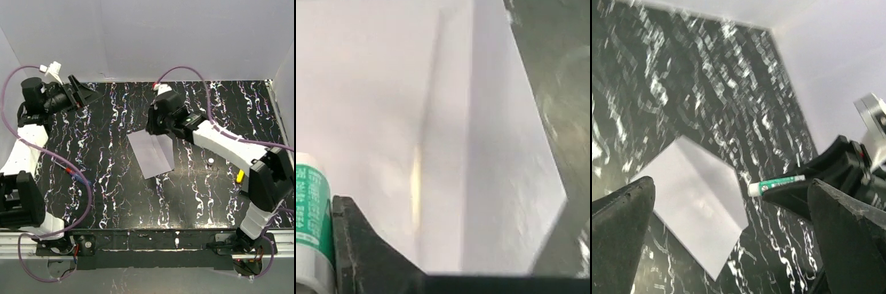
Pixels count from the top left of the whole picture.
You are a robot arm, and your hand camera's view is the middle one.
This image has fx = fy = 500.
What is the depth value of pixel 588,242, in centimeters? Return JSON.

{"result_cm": 29.4}

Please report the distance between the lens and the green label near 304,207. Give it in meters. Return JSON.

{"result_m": 0.120}

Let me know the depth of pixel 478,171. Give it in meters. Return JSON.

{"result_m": 0.294}

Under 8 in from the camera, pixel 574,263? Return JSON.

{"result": false}

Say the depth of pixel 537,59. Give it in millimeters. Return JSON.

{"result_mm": 292}

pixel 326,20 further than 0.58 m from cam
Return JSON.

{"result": false}

